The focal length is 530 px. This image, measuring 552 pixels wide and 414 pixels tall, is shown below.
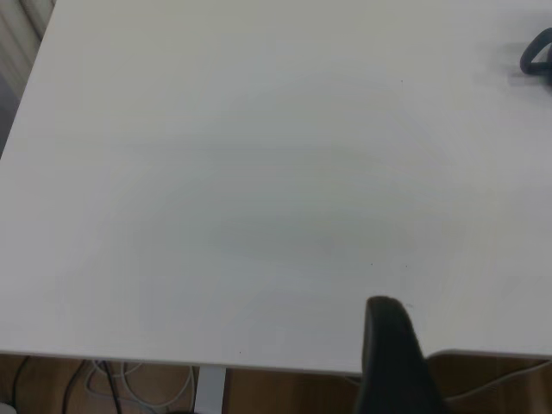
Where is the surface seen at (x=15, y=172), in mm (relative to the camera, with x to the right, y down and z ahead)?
(-275, -42, 549)

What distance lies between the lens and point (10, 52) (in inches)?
26.05

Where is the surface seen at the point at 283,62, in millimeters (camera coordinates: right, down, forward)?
(2, -171, 602)

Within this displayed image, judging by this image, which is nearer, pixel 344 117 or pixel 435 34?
pixel 344 117

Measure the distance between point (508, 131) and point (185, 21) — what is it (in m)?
0.386

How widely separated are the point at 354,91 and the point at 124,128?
0.823 feet

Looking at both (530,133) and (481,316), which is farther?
(530,133)

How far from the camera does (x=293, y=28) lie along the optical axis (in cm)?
62.5

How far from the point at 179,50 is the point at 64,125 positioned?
6.12 inches

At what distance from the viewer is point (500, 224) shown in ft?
1.642

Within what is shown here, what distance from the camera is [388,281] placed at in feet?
1.575

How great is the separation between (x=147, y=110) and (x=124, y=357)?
10.42 inches

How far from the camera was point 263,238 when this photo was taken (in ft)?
1.653

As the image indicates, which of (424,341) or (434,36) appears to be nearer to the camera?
(424,341)

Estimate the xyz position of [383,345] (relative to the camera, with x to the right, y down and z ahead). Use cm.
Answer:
(2.0, 2.6, 10.2)

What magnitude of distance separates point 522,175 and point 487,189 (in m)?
0.038

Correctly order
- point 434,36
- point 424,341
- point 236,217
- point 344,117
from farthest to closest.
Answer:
point 434,36
point 344,117
point 236,217
point 424,341

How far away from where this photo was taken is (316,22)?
0.627m

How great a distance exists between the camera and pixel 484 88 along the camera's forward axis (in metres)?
0.573

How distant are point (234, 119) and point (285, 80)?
0.247 ft

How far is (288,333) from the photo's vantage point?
463 millimetres

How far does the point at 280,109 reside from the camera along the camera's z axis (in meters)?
0.572

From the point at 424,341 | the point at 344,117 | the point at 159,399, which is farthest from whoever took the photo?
the point at 159,399
